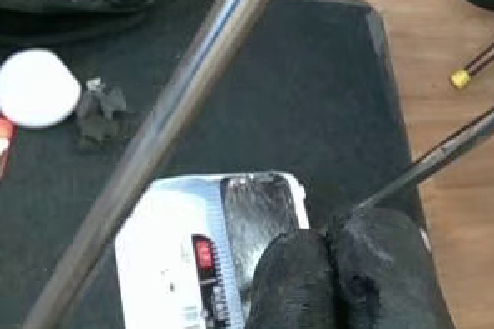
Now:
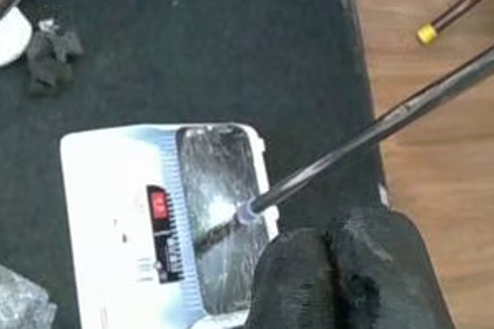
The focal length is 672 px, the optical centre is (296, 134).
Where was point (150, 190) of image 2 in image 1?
[195, 239]
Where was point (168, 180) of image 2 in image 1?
[214, 229]
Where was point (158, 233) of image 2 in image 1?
[205, 281]
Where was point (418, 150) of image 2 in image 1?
[457, 193]
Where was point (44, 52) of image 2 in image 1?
[92, 110]
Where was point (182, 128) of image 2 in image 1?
[225, 178]
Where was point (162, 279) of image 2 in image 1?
[209, 327]
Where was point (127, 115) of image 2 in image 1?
[172, 167]
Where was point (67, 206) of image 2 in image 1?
[116, 257]
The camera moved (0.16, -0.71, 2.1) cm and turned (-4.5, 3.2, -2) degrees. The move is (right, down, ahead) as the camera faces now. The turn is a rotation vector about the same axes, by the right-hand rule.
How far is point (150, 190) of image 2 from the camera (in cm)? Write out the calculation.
In image 1: (195, 239)
Lens distortion: small
Corrected for the turn = (195, 239) rotated by (4.5, -3.2, 2) degrees = (155, 182)
Disparity in y = 182 − 190 = -8 px, too small to triangulate
Depth ≈ 82.1 cm
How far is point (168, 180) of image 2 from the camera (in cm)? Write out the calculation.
In image 1: (214, 229)
Lens distortion: small
Corrected for the turn = (214, 229) rotated by (4.5, -3.2, 2) degrees = (174, 173)
Disparity in y = 173 − 180 = -7 px, too small to triangulate
Depth ≈ 82.8 cm
